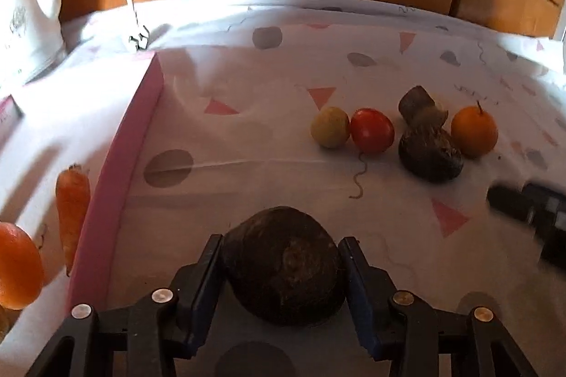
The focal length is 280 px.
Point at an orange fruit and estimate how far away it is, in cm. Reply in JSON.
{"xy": [473, 129], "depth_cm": 16.5}
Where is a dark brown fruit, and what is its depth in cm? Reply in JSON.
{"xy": [283, 264], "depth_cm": 9.1}
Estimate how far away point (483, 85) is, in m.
0.265
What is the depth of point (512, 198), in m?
0.114
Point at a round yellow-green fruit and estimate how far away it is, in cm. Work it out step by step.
Pixel: (328, 129)
Edges: (330, 106), (330, 148)
Size in pixels = 148 − 106 = 42 px
Real size ≈ 2.6 cm
Distance from the camera = focal length × real size / size in pixels = 280 × 2.6 / 42 = 17.3 cm
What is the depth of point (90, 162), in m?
0.152
